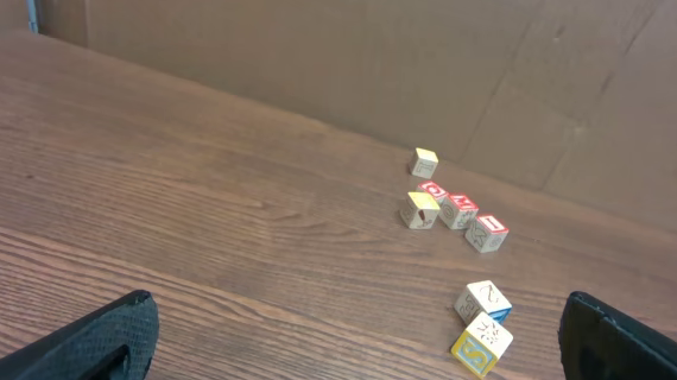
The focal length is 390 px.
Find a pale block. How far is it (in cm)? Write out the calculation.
Position in the image: (482, 298)
Edge pixels: (465, 323), (498, 290)
Apparent size = sqrt((498 - 465)^2 + (323 - 290)^2) = 47 px
Actual size: about 4.0 cm
Distance from the camera = focal length * actual size / apparent size = 390 * 4.0 / 47 = 33.2 cm
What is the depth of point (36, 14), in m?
0.622
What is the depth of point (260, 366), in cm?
25.2
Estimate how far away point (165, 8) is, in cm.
58.7
